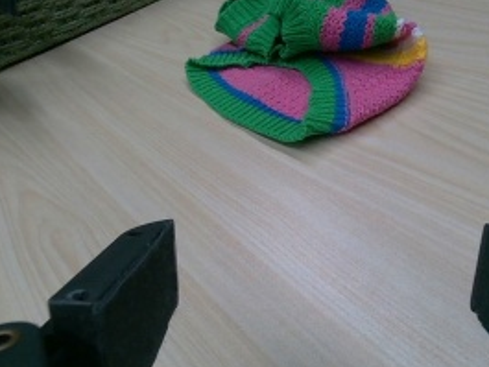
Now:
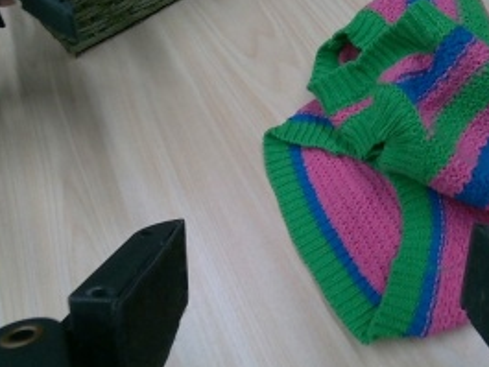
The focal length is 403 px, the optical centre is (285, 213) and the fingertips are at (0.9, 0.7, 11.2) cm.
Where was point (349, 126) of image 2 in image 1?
[253, 35]
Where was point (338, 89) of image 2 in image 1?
[240, 14]
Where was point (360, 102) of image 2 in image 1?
[258, 21]
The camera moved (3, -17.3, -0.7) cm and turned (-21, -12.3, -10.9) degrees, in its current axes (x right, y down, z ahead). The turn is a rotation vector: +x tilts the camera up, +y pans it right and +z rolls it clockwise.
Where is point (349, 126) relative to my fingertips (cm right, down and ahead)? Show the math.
Match in image 1: (253, 35)
Lens distortion: small
Corrected for the turn = (253, 35) rotated by (21, 12.3, 10.9) degrees = (406, -188)
Parallax in y = -188 - 126 = -314 px
Pixels from centre = -188 - 213 = -401 px
Depth = (focal length * move down - pixels from centre * move ahead) / parallax = (403 * (-17.3) - (-401) * (-0.7)) / (-314) = (-6971.9 - 280.7) / (-314) = -7252.6 / (-314) = 23.1 cm
Right of the camera = (x - centre x) * depth / focal length = (349 - 285) * 23.1 / 403 = 3.7 cm
Down from the camera = (y - centre y) * depth / focal length = (126 - 213) * 23.1 / 403 = -5.0 cm
From the fingertips = (right, down, depth) - fingertips = (3.7, -5.0, 23.1) - (0.9, 0.7, 11.2) = (2.8, -5.7, 11.9) cm
Would the fingertips close on that exact spot? no
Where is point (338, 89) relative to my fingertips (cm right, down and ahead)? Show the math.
Match in image 1: (240, 14)
Lens distortion: small
Corrected for the turn = (240, 14) rotated by (21, 12.3, 10.9) degrees = (396, -225)
Parallax in y = -225 - 89 = -314 px
Pixels from centre = -225 - 213 = -438 px
Depth = (focal length * move down - pixels from centre * move ahead) / parallax = (403 * (-17.3) - (-438) * (-0.7)) / (-314) = (-6971.9 - 306.6) / (-314) = -7278.5 / (-314) = 23.2 cm
Right of the camera = (x - centre x) * depth / focal length = (338 - 285) * 23.2 / 403 = 3.1 cm
Down from the camera = (y - centre y) * depth / focal length = (89 - 213) * 23.2 / 403 = -7.1 cm
From the fingertips = (right, down, depth) - fingertips = (3.1, -7.1, 23.2) - (0.9, 0.7, 11.2) = (2.2, -7.8, 12.0) cm
Would the fingertips close on that exact spot? no
